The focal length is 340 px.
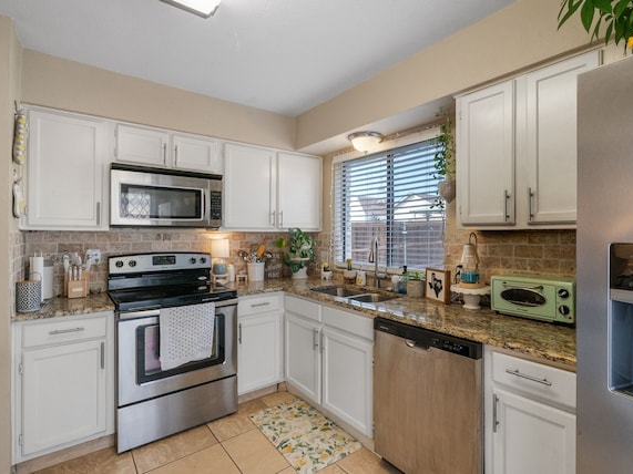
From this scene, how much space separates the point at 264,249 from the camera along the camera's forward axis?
11.3 ft

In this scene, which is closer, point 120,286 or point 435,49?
point 435,49

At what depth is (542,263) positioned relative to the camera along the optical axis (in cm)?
183

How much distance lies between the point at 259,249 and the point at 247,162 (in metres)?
0.84

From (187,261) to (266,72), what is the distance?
1647 millimetres

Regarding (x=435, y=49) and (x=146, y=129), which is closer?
(x=435, y=49)

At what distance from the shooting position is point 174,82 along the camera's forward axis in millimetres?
2640

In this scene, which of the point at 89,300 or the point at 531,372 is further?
the point at 89,300

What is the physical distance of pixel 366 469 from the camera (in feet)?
6.40

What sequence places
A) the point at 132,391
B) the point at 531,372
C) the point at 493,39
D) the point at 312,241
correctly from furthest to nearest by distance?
the point at 312,241 → the point at 132,391 → the point at 493,39 → the point at 531,372

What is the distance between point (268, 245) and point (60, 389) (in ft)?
6.48

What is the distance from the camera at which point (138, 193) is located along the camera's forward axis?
2.52 m

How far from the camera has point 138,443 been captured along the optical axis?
220cm

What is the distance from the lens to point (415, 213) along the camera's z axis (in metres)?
2.65

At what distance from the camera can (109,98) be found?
2.46 metres

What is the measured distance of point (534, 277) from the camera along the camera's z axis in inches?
70.6

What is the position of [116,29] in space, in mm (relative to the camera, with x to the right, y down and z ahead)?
(-1136, -1187, 1966)

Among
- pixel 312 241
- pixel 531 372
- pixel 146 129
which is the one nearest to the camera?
pixel 531 372

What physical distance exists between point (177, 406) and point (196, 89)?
94.2 inches

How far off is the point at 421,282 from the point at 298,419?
135cm

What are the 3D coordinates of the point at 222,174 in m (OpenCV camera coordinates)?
(-0.81, -0.54, 2.94)

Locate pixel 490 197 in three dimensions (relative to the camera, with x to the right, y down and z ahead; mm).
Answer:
(963, -217, 1834)

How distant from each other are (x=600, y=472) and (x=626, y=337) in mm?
403
